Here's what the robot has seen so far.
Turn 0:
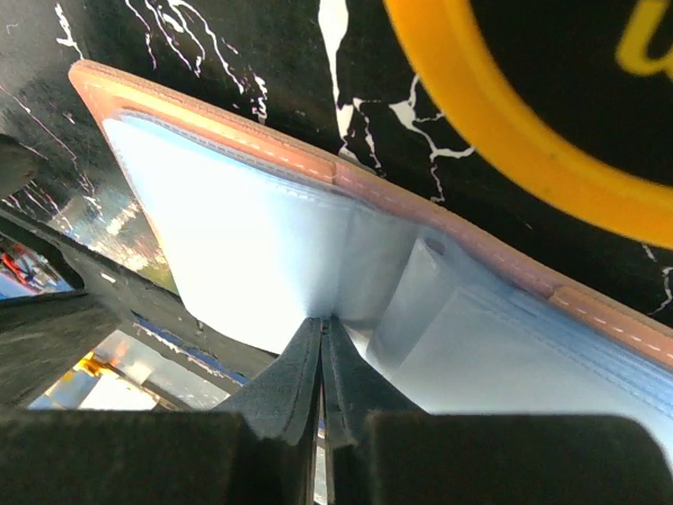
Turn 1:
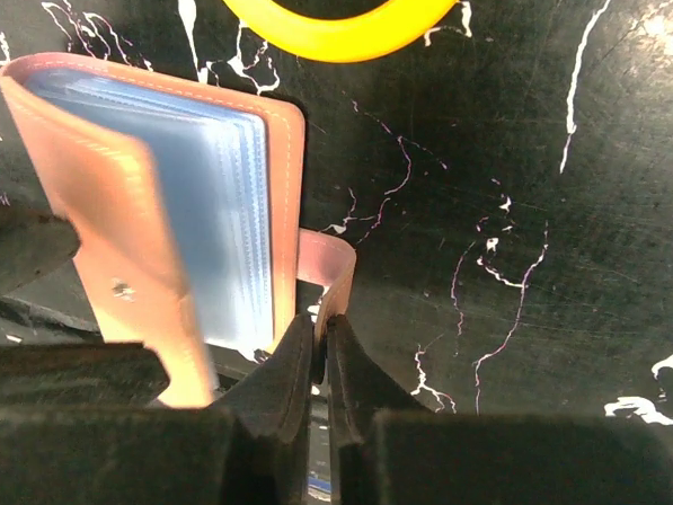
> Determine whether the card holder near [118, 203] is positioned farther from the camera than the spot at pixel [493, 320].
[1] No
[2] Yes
[1]
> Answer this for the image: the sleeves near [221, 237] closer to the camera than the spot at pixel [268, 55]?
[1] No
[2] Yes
[1]
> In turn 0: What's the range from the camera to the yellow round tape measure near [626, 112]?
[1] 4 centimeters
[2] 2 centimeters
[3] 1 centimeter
[1]
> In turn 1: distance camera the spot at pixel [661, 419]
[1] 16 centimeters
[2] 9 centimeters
[1]
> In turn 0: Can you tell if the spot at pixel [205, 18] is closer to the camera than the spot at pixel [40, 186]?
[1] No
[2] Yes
[2]
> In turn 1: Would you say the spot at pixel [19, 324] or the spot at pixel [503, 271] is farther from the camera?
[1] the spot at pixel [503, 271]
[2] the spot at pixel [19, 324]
[2]
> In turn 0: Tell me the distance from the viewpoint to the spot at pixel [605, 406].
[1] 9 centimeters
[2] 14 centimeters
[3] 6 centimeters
[1]
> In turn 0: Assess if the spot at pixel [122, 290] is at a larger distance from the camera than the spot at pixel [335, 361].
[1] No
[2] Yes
[2]
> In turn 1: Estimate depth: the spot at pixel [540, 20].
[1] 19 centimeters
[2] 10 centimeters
[2]
